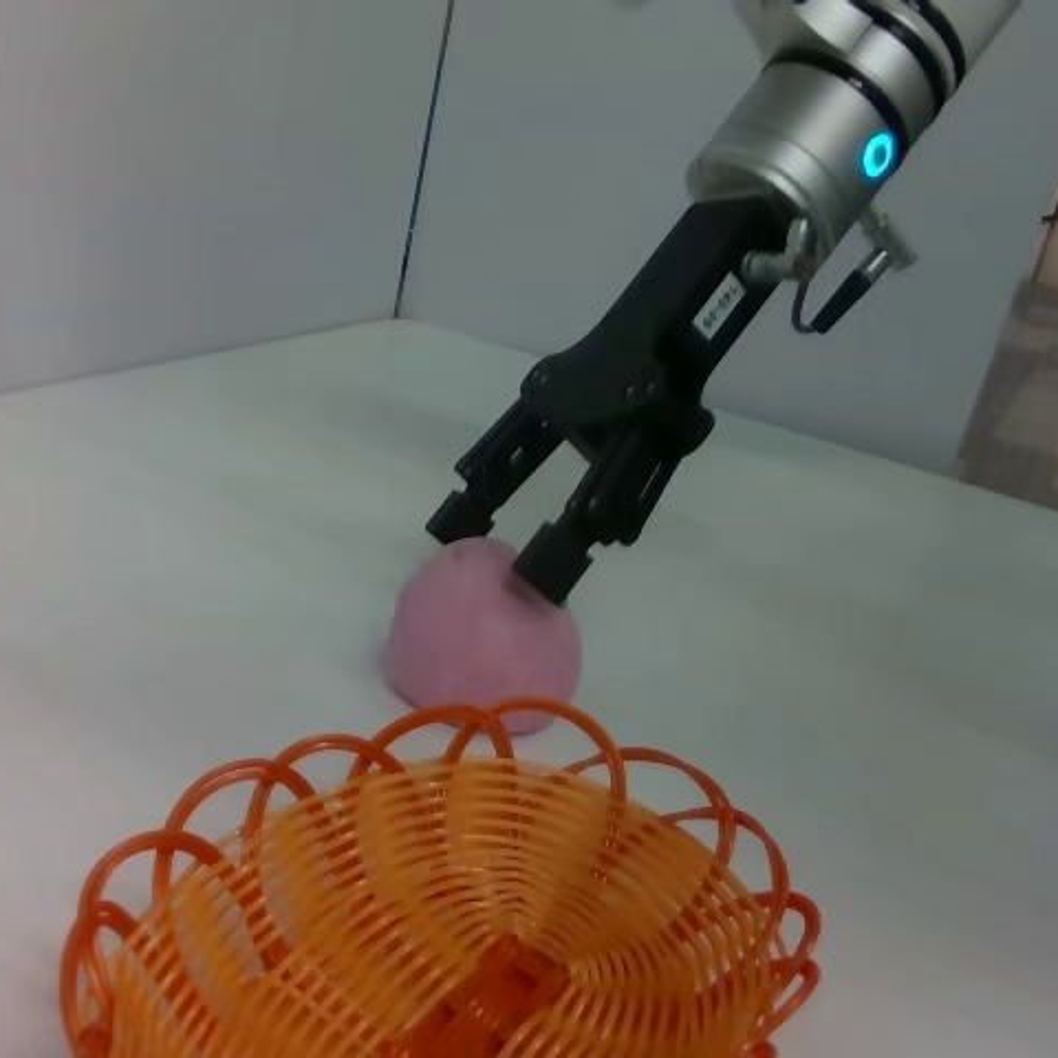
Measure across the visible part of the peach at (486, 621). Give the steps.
Real span: about 5.9 cm
Endpoints: (393, 626), (574, 617)
Span in the image = sqrt((574 - 393)^2 + (626 - 617)^2) = 181 px
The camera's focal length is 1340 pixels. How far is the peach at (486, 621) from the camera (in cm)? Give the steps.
Distance from the camera = focal length * real span / span in the image = 1340 * 5.9 / 181 = 43.7 cm
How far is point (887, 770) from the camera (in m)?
0.473
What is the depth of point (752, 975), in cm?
29.2
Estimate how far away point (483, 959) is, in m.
0.304
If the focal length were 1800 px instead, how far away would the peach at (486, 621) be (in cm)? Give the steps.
Distance from the camera = focal length * real span / span in the image = 1800 * 5.9 / 181 = 58.7 cm
